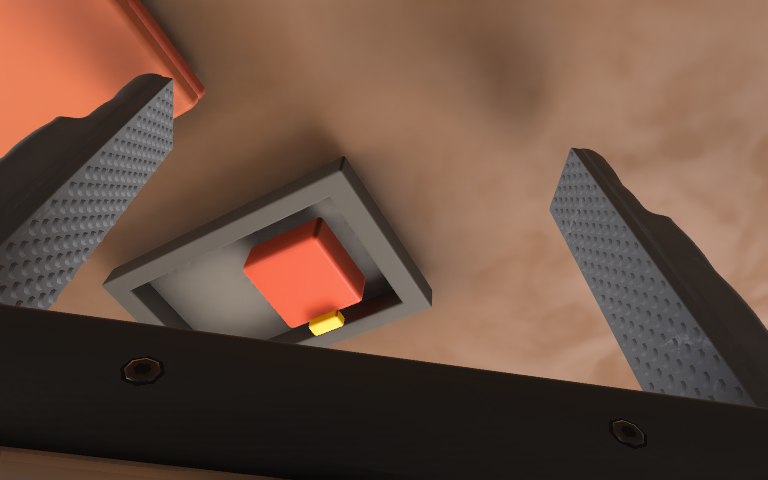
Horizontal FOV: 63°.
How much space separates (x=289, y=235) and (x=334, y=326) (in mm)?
41

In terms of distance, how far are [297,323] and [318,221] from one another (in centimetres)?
4.6

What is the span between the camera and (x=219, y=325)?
28.6cm

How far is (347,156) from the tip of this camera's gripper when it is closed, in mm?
35

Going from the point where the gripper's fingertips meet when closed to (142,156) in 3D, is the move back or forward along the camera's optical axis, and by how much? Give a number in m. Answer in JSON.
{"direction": "back", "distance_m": 0.031}

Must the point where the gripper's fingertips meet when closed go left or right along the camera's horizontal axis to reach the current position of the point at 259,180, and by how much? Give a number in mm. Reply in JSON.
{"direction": "left", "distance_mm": 46}

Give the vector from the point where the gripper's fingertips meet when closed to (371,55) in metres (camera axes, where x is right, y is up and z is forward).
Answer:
(0.000, 0.033, 0.010)

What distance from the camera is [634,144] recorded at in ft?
0.746

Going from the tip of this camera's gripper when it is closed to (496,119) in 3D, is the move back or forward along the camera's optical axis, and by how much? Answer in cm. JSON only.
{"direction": "forward", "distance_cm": 2.0}

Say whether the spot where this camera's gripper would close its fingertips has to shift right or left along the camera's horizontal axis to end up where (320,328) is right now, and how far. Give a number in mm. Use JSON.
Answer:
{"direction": "left", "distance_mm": 22}

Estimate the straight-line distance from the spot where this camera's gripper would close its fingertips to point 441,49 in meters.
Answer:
0.043

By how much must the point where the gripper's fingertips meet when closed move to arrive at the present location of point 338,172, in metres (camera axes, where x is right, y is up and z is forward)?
(-0.012, -0.007, 0.017)

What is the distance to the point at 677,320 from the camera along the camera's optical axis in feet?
0.430

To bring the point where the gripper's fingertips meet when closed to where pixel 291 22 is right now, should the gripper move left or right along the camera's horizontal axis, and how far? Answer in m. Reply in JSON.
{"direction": "left", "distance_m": 0.028}

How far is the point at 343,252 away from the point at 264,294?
3.6cm

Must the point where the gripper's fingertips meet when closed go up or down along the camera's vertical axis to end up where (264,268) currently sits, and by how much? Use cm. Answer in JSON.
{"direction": "down", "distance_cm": 4.2}

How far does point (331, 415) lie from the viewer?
70mm

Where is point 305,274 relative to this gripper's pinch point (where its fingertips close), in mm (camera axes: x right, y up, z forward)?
(-27, -44, 39)

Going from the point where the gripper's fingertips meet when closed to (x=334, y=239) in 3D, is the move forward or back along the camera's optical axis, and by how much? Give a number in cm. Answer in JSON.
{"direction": "forward", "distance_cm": 4.3}

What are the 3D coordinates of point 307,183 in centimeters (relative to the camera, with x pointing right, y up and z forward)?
(-2.8, 2.1, 22.8)
